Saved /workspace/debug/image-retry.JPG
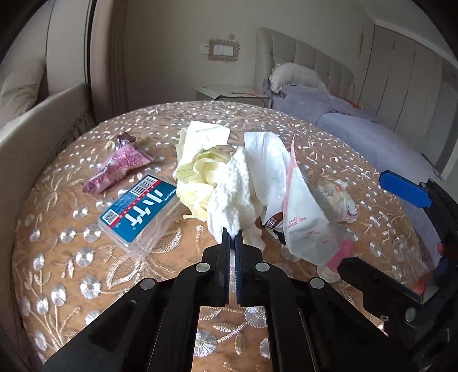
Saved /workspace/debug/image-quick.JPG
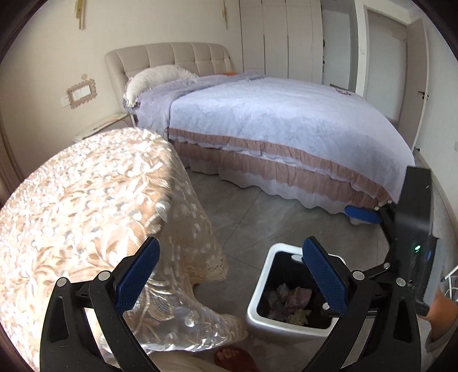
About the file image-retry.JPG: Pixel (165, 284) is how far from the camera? 7.0 centimetres
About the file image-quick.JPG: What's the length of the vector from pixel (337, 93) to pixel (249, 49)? 229.9 centimetres
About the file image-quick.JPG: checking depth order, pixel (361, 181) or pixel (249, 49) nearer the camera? pixel (361, 181)
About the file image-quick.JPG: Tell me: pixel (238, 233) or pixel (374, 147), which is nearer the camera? pixel (374, 147)
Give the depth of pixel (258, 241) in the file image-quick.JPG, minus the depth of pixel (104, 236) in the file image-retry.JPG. 60.0 centimetres
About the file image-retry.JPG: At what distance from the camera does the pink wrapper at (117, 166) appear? 19.4 centimetres
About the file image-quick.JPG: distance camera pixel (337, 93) 120.2 centimetres
